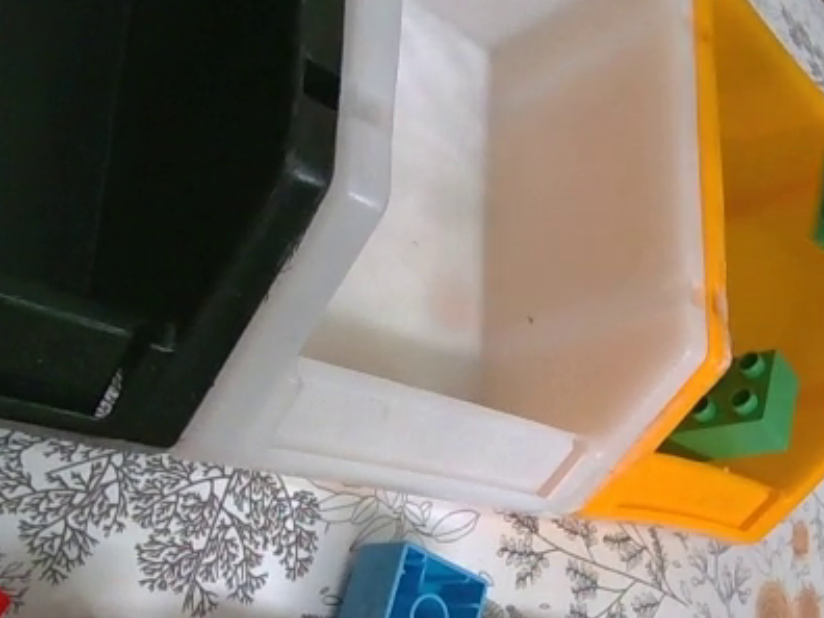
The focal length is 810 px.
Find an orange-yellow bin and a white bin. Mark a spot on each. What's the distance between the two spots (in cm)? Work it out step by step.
Orange-yellow bin: at (770, 127), depth ≈ 32.6 cm
White bin: at (512, 325), depth ≈ 25.8 cm
Difference in the image plane ≈ 13.7 cm
Depth difference = 32.6 − 25.8 = 6.8 cm
Total distance = √(difference in the image plane² + depth difference²) = √(13.7² + 6.8²) = 15.3 cm
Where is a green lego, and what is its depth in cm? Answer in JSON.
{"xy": [743, 417], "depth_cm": 27.6}
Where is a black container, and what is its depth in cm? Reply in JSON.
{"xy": [90, 115], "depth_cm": 18.2}
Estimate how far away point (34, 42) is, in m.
0.17
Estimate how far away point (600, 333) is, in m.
0.23
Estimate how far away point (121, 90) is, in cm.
18.6
